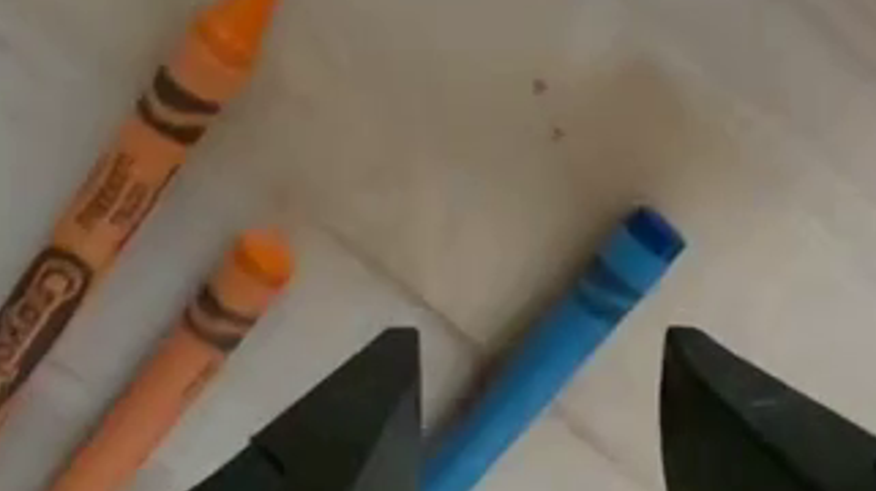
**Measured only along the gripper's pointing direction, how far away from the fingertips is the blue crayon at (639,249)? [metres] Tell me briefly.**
Something like 0.010 m.

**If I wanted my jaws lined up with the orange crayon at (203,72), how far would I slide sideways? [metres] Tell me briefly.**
Maybe 0.042 m to the left.

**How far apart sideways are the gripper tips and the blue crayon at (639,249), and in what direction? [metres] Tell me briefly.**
0.011 m to the right, approximately.

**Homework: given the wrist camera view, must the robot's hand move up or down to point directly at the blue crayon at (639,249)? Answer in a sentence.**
Move the hand up.

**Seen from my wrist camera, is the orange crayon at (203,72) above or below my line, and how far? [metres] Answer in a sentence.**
Shift 0.036 m up to line up.

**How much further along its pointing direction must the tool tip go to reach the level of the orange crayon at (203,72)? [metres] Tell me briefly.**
Around 0.007 m to go.

